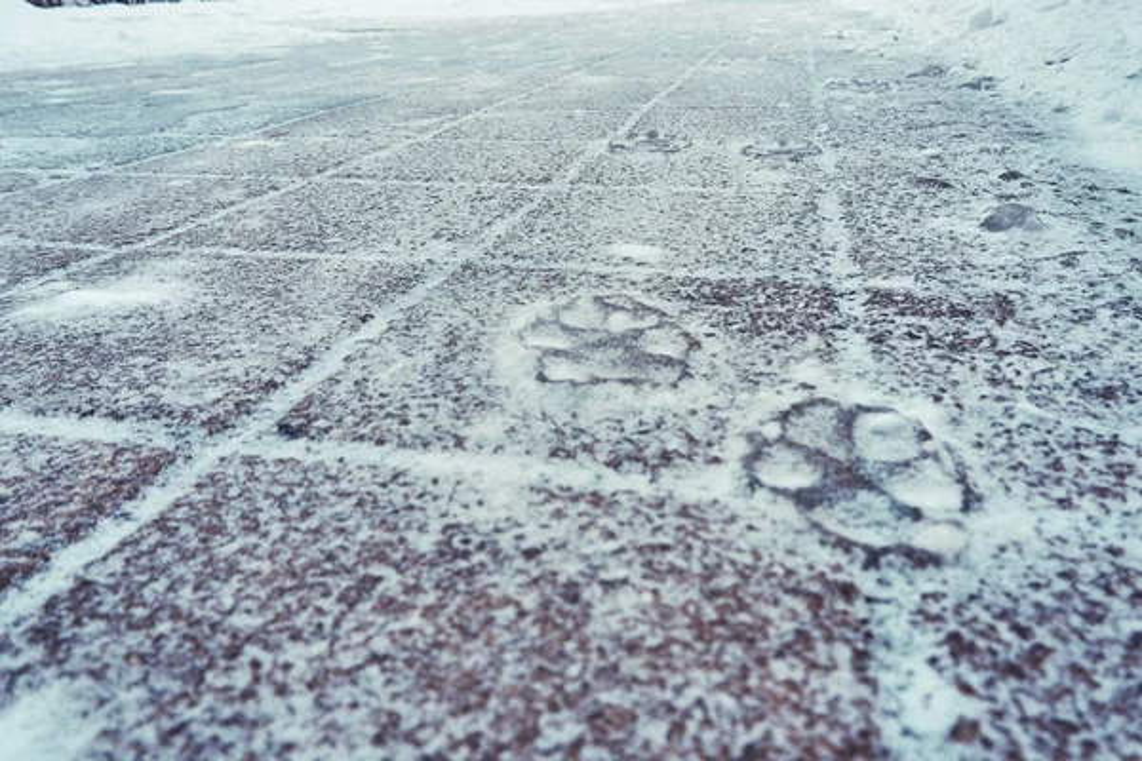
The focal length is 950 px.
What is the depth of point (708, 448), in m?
0.39
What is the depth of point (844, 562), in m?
0.33
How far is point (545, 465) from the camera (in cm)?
38.0
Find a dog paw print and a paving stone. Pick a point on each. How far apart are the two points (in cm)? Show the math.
Dog paw print: at (865, 476), depth ≈ 36.6 cm
Paving stone: at (571, 366), depth ≈ 44.9 cm
Offset in the image plane ≈ 12.1 cm
Depth offset = 44.9 - 36.6 = 8.3 cm
Distance = √(offset in the image plane² + depth offset²) = √(12.1² + 8.3²) = 14.7 cm
